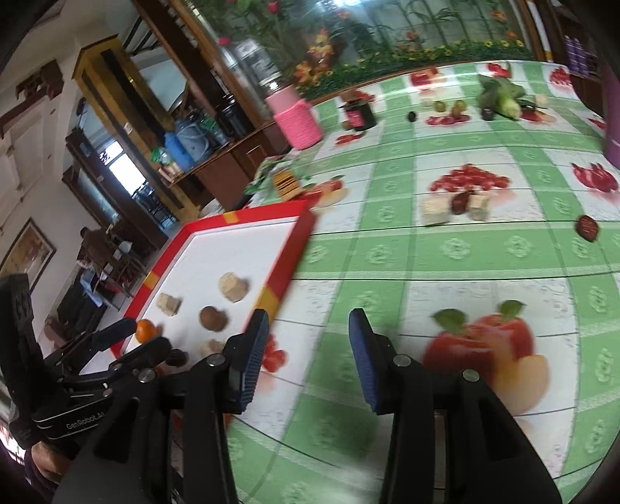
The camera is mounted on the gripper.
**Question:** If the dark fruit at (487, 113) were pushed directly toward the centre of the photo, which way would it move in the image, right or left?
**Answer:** left

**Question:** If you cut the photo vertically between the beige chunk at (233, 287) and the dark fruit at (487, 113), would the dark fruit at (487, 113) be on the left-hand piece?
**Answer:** no

